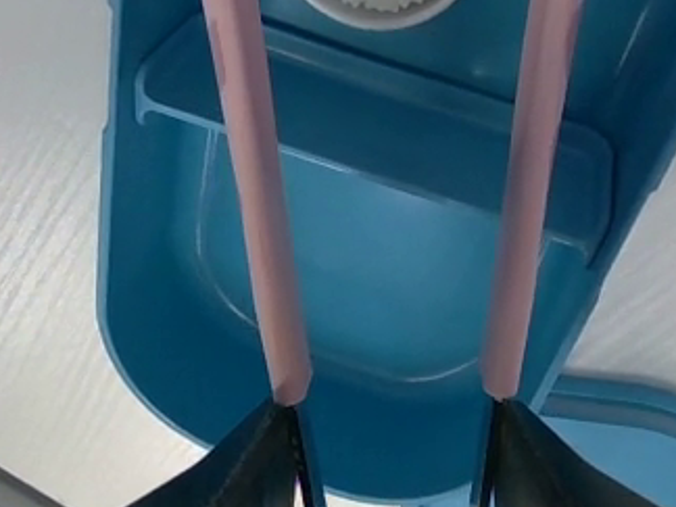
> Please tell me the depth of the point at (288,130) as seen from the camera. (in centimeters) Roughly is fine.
Roughly 17cm.
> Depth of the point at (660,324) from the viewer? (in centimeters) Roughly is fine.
20cm.
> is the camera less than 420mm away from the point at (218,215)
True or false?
true
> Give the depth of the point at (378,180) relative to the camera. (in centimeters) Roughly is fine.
About 16cm.
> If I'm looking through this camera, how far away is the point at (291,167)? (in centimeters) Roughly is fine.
20cm or so.
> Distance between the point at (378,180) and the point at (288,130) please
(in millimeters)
Straight line: 21mm.
